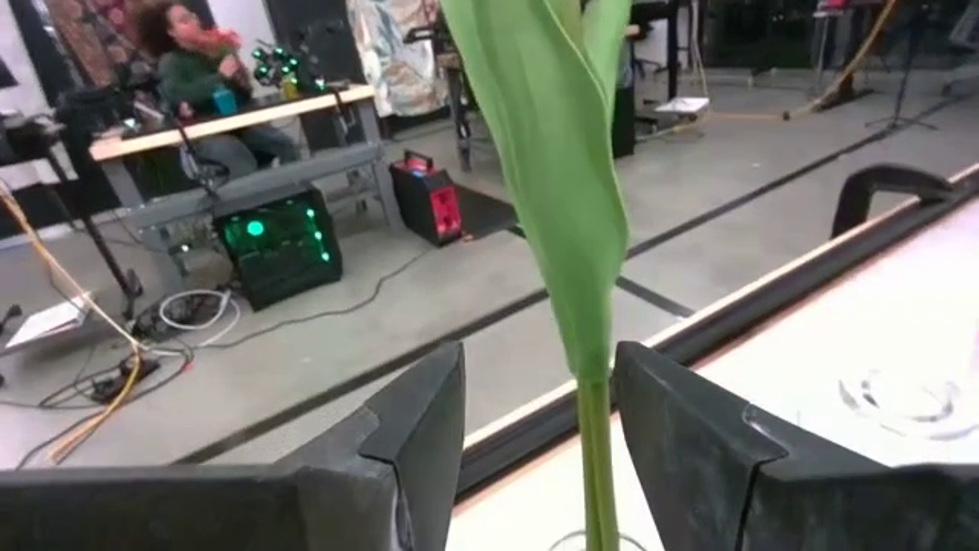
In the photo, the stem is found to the right of the gripper.
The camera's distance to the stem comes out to 12 centimeters.
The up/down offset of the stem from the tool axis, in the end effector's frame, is 1 centimeter down.
